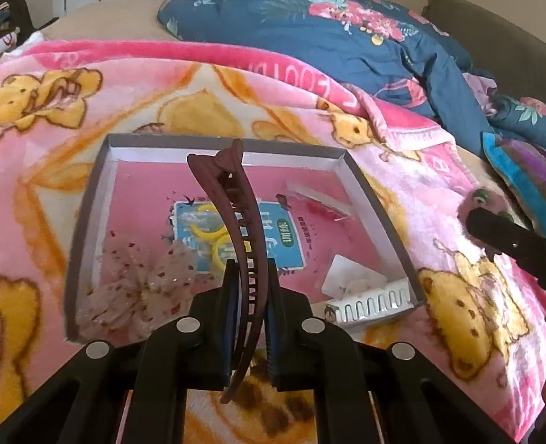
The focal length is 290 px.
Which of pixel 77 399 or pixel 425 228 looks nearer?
pixel 77 399

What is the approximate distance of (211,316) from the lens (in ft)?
0.265

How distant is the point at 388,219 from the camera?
309 millimetres

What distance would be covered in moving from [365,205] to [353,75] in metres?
0.327

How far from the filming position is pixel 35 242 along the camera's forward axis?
202 millimetres

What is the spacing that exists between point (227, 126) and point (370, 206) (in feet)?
0.738

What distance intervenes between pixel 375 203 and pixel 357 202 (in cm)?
3.0

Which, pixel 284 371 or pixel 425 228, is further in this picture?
pixel 425 228

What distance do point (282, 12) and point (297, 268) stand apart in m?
0.530

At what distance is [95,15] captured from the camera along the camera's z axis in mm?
733

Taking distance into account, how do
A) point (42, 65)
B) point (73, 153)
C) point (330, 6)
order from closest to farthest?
point (73, 153), point (42, 65), point (330, 6)

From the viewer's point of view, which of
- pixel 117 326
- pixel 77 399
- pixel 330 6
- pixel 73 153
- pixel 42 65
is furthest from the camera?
pixel 330 6

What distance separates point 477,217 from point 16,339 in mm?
341

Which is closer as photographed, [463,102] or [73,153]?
[73,153]

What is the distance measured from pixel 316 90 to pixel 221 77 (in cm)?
17.5

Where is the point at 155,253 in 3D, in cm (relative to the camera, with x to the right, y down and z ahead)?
(-9.2, 2.6, 21.7)

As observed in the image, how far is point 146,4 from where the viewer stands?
0.946 meters

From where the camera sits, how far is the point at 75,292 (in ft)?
0.568

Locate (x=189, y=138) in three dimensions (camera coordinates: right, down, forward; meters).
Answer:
(-0.092, -0.093, 0.308)

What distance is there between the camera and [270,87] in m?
0.469

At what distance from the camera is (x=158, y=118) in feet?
1.216

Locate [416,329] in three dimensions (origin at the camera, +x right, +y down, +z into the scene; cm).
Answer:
(15.3, 11.5, 26.8)

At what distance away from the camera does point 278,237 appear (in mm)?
290
